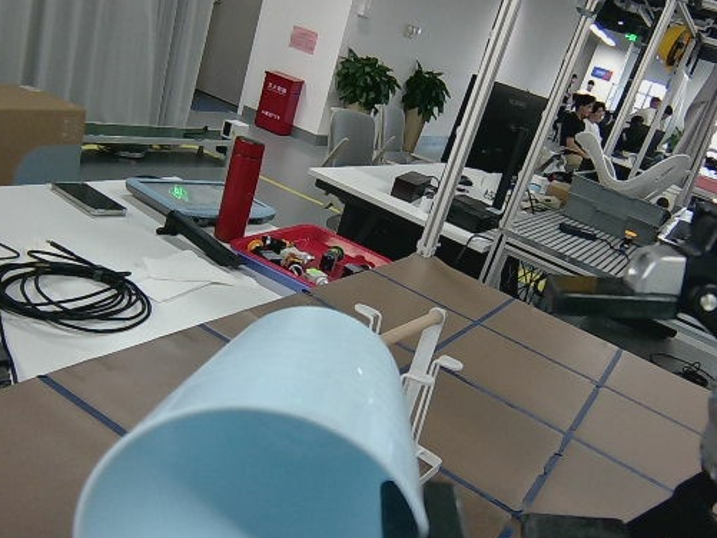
**Question:** Give me the depth of point (533, 428). Use cm. Answer in JSON.
**Answer:** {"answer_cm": 91.1}

**Question:** So how far away from us is point (511, 379) in this picture, in cm? Answer in JSON.
**Answer:** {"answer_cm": 103.9}

**Question:** Estimate the camera's range to point (679, 508). Use cm. Answer in JSON.
**Answer:** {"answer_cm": 23.1}

**Question:** Is point (490, 52) at less than 200 cm from the camera? Answer in JSON.
**Answer:** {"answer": true}

**Question:** Can you tell how far point (15, 189) is from the camera, in cm? Answer in JSON.
**Answer:** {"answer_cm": 135.4}

**Question:** At what distance from the camera does point (92, 292) appear, in cm? Answer in JSON.
**Answer:** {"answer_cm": 105.6}

**Question:** depth of point (145, 414)
Use cm. Answer in JSON.
**Answer:** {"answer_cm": 70.0}

